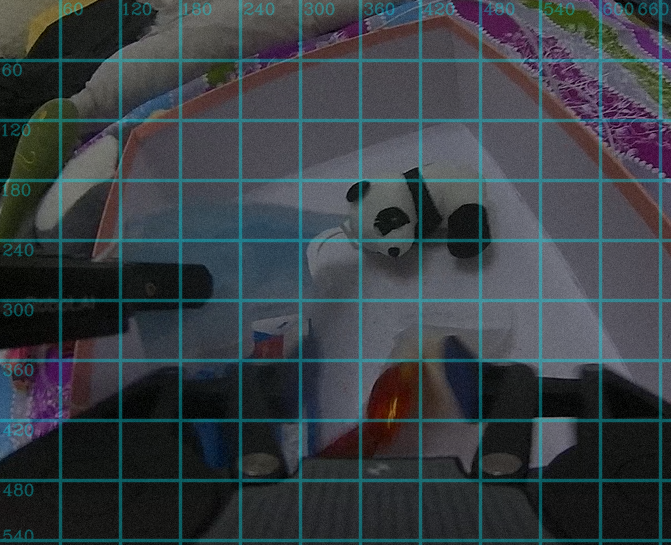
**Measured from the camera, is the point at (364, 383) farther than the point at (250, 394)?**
yes

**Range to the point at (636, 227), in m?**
0.164

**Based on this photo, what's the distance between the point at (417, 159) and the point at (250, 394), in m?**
0.329

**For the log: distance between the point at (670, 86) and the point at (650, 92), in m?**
0.047

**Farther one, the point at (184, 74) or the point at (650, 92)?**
point at (184, 74)

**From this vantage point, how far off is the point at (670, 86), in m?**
0.339

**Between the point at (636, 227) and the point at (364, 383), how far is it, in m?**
0.191

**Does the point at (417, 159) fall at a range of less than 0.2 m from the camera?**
no

